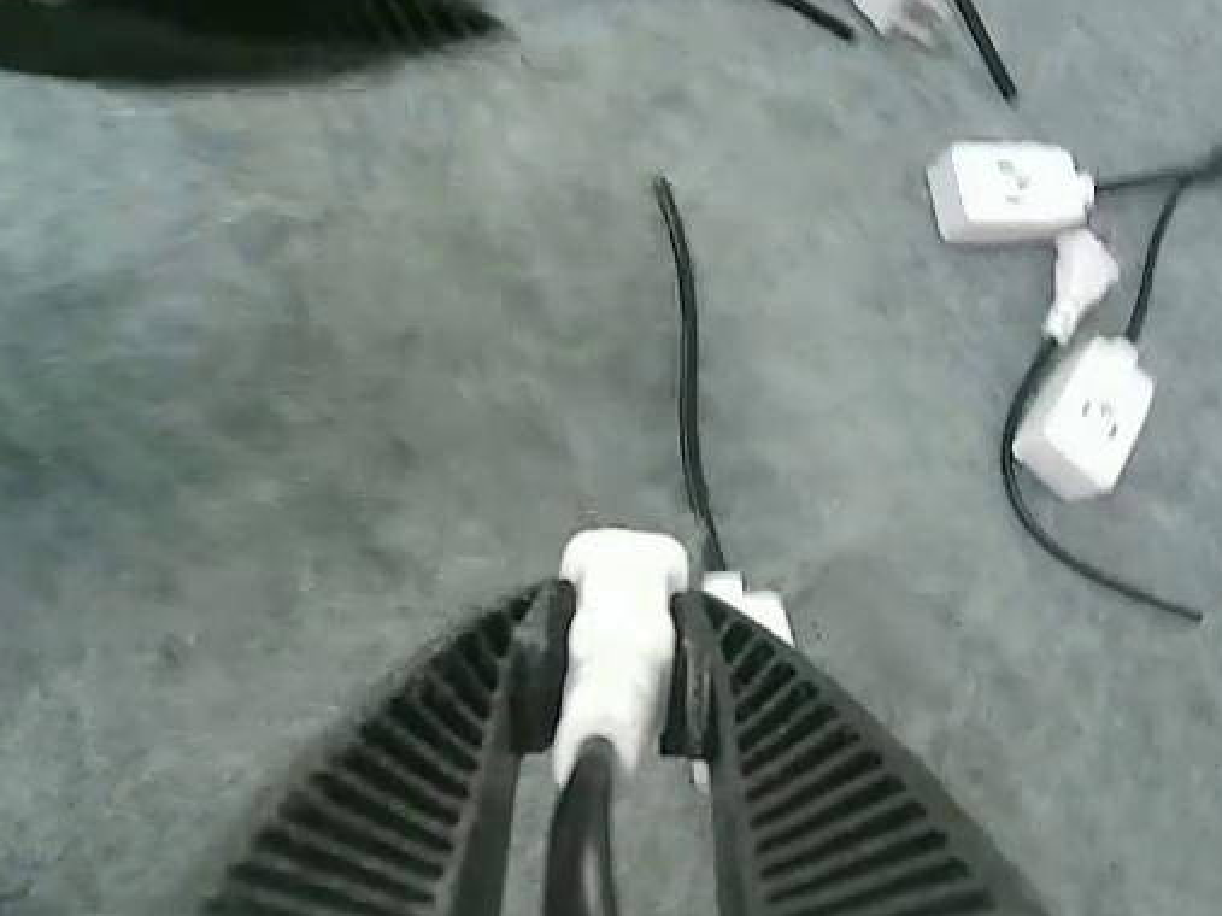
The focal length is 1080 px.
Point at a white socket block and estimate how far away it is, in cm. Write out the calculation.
Position in the image: (999, 194)
Endpoints: (931, 194), (1093, 194)
Span in the image = 1093 - 931 = 162 px
True span: about 5.8 cm
Depth = focal length * true span / span in the image = 1080 * 5.8 / 162 = 38.7 cm
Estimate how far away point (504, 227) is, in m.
0.329
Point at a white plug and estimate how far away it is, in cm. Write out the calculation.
Position in the image: (1085, 423)
Endpoints: (1040, 391), (1137, 440)
Span in the image = sqrt((1137 - 1040)^2 + (440 - 391)^2) = 109 px
True span: about 3.4 cm
Depth = focal length * true span / span in the image = 1080 * 3.4 / 109 = 33.7 cm
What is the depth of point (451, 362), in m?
0.312
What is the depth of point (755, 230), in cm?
35.6
